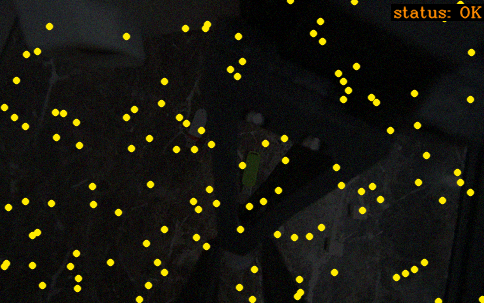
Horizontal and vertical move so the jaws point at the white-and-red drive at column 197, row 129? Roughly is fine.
That's 0.06 m to the left and 0.01 m up.
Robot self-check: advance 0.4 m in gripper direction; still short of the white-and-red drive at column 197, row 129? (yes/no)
No
